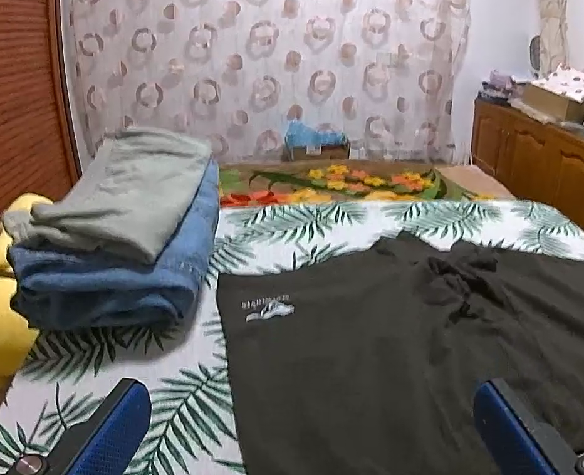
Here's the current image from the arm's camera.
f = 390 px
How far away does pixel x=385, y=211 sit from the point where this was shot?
50.3cm
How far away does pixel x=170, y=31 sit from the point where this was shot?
180.0cm
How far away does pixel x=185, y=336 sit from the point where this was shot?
30.8cm
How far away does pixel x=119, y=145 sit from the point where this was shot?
41.4cm
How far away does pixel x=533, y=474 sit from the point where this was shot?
6.1cm
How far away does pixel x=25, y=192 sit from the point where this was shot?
87.4cm
